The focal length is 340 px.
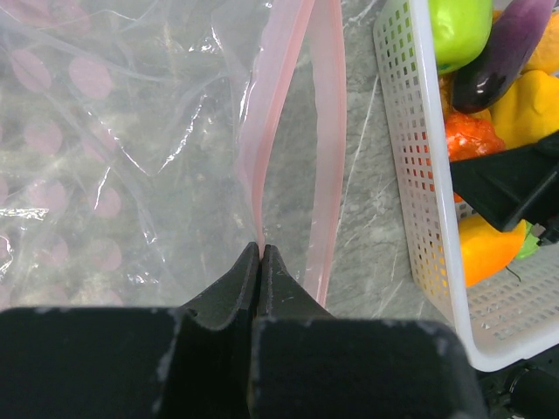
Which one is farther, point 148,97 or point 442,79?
point 442,79

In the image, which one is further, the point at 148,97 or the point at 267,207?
the point at 267,207

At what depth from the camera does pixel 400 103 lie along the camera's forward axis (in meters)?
0.291

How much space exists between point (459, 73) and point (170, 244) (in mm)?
291

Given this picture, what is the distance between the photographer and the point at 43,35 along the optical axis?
246 mm

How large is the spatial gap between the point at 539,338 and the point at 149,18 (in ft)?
1.383

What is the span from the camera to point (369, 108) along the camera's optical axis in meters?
0.333

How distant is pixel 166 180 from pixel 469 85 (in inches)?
10.62

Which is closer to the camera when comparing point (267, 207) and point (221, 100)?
point (221, 100)

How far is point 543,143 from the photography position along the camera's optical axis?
228mm

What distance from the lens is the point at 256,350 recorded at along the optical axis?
0.103 ft

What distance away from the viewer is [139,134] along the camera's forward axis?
27.4 centimetres

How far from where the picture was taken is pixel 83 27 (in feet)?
0.831

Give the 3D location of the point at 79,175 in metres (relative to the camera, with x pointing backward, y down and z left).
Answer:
(-0.264, -0.028, 0.154)

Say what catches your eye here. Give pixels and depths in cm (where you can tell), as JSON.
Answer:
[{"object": "clear zip-top bag", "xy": [131, 131]}, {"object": "basket wall", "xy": [419, 175], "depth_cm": 28.1}, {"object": "zipper", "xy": [264, 131]}]

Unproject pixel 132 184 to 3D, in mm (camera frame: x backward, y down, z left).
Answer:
(-276, -22, 118)

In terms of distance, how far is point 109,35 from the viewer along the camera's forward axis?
0.259 m

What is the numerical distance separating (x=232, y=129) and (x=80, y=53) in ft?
0.415
